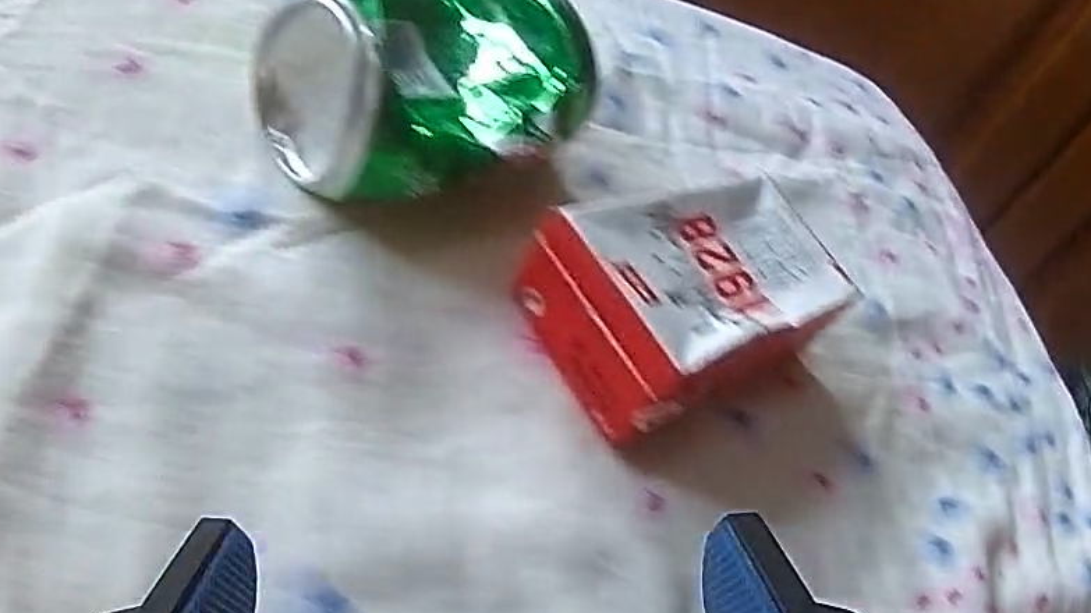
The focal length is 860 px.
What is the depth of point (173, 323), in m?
0.167
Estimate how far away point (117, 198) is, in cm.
18.0
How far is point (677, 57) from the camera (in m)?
0.304
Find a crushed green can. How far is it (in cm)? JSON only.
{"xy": [392, 88], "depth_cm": 18.2}
